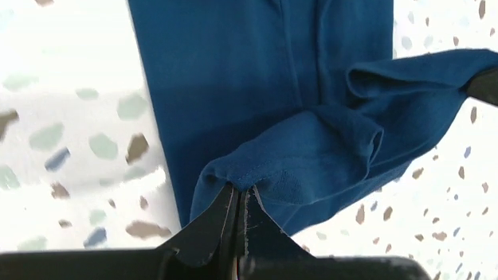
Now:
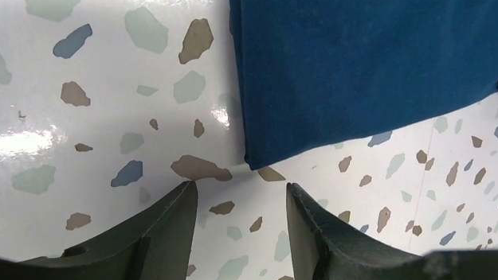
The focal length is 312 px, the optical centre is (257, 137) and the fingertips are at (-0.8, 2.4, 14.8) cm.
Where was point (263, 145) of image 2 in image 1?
[189, 213]
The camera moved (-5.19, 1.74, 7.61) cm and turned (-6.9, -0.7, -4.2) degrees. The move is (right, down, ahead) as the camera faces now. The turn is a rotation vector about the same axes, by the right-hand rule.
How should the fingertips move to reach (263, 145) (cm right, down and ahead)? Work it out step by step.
Match in image 1: (189, 213)
Lens distortion: small
With the camera's turn undone = (189, 213) rotated by (6.9, 0.7, 4.2) degrees = (190, 169)
Shift in x = 190 − 263 = -73 px
Pixels from centre = 190 − 257 = -67 px
Depth = (focal length × move right − pixels from centre × move ahead) / shift = (312 × (-5.19) − (-67) × 7.61) / (-73) = (-1619.28 − (-509.87)) / (-73) = -1109.41 / (-73) = 15.2 cm
Right of the camera = (x − centre x) × depth / focal length = (263 − 257) × 15.2 / 312 = 0.3 cm
Down from the camera = (y − centre y) × depth / focal length = (145 − 137) × 15.2 / 312 = 0.4 cm
Offset = (right, down, depth) − fingertips = (0.3, 0.4, 15.2) − (-0.8, 2.4, 14.8) = (1.1, -2.0, 0.4) cm
Is that point where the fingertips would close? no
